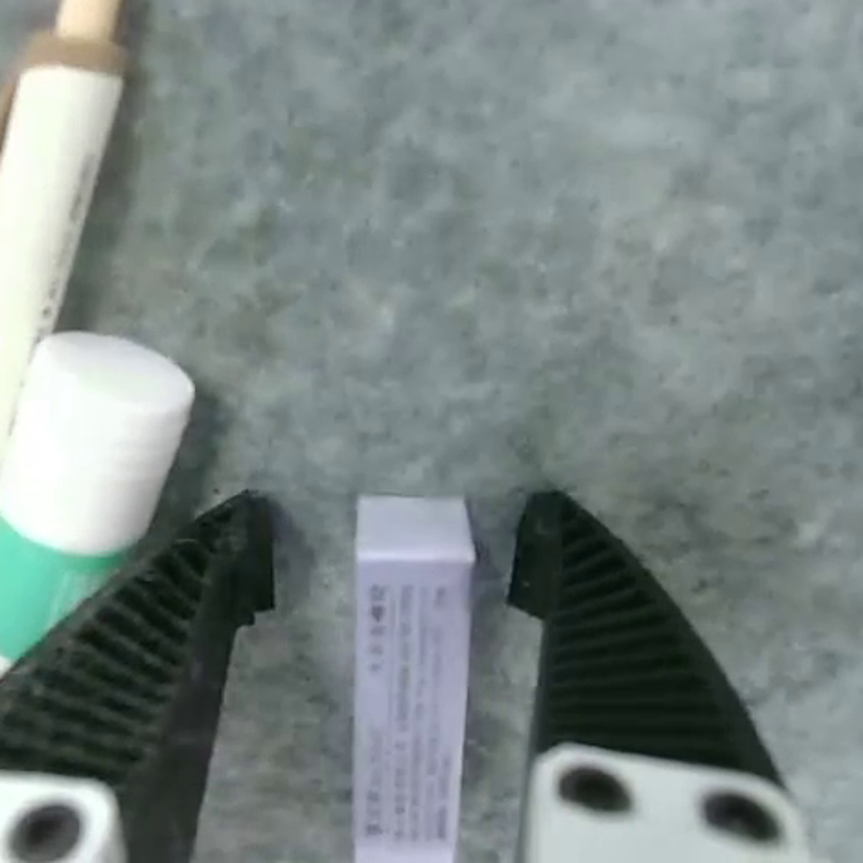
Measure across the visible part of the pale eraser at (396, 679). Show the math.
Real size ≈ 1.5 cm
Edges: (355, 679), (466, 681)
Size in the image = √((466 − 355)² + (681 − 679)²) = 111 px
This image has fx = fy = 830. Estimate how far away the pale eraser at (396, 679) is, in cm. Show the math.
Distance = focal length × real size ÷ size in the image = 830 × 1.5 ÷ 111 = 11.2 cm
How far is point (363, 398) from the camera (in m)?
0.112
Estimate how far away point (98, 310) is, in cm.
11.0
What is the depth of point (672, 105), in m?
0.096
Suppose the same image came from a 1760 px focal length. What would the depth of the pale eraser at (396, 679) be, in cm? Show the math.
Distance = focal length × real size ÷ size in the image = 1760 × 1.5 ÷ 111 = 23.8 cm
